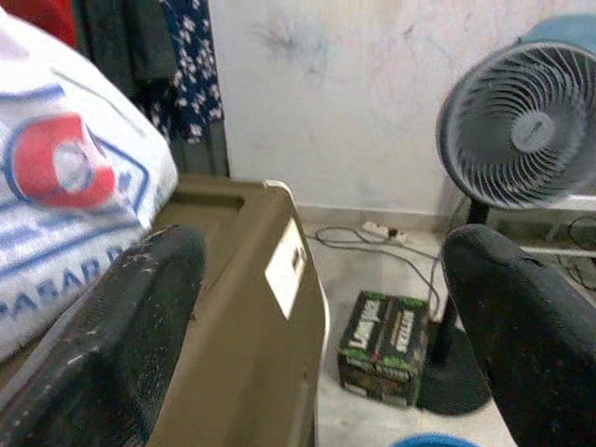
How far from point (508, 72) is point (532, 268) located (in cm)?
61.7

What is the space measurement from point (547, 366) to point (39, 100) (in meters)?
0.26

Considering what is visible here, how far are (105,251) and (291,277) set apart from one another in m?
0.17

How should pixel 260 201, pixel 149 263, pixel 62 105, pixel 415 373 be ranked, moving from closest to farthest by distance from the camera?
pixel 149 263 → pixel 62 105 → pixel 260 201 → pixel 415 373

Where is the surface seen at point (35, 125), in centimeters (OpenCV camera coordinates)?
(-15.1, -5.6, 21.6)

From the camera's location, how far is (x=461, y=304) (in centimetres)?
9.2

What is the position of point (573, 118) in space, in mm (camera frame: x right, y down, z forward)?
(418, -161, 578)

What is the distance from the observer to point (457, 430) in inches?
34.29

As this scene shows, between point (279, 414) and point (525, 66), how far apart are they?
590 mm

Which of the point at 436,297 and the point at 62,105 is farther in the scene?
the point at 436,297

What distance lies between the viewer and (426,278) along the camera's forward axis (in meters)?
1.29

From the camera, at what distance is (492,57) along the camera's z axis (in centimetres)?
57.2

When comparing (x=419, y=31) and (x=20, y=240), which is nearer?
(x=20, y=240)

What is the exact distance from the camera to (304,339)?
0.39m

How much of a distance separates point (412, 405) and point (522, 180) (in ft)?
1.96

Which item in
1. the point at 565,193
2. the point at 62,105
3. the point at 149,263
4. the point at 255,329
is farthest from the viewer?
the point at 565,193

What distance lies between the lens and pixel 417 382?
0.88 metres

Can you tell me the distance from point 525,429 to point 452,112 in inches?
23.63

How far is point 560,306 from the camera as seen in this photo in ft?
0.20

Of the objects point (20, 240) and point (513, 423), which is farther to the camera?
point (20, 240)

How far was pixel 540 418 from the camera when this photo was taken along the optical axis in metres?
0.06

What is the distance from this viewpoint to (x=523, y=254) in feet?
0.25

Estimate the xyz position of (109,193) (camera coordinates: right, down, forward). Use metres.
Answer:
(-0.127, -0.021, 0.253)
